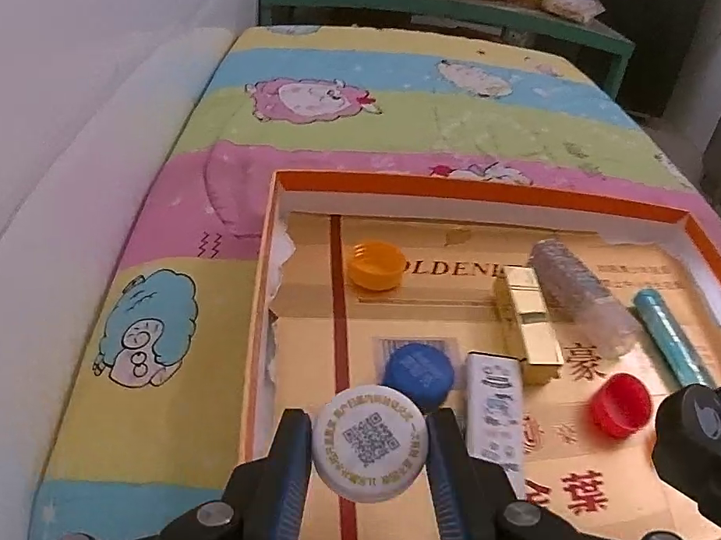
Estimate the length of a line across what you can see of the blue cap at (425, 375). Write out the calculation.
Physical size ~ 3.0 cm
Endpoints: (390, 351), (449, 392)
Apparent size = sqrt((449 - 390)**2 + (392 - 351)**2) = 72 px
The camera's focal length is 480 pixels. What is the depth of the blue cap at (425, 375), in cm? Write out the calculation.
Distance from the camera = focal length * physical size / apparent size = 480 * 3.0 / 72 = 20.0 cm
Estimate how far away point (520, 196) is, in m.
0.287
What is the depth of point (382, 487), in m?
0.110
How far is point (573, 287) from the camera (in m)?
0.242
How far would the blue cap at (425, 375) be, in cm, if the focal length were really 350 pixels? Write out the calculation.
Distance from the camera = focal length * physical size / apparent size = 350 * 3.0 / 72 = 14.6 cm
